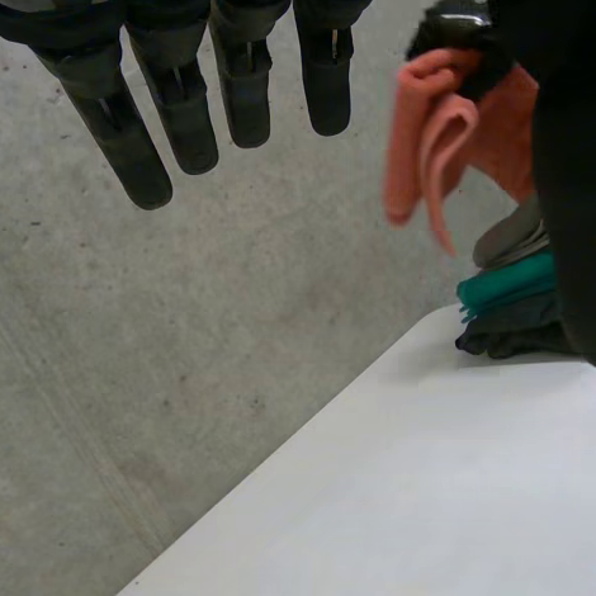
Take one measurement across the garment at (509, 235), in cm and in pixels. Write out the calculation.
Real span ≈ 5.4 cm
Endpoints: (502, 221), (520, 259)
Apparent span = √((520 − 502)² + (259 − 221)²) = 42 px
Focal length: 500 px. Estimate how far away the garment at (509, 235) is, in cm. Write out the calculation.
Depth = focal length × real span ÷ apparent span = 500 × 5.4 ÷ 42 = 64.3 cm
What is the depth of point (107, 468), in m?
0.594
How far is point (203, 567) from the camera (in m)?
0.532
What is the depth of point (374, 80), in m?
1.056
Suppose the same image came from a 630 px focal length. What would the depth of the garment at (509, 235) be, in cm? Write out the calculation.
Depth = focal length × real span ÷ apparent span = 630 × 5.4 ÷ 42 = 81.0 cm
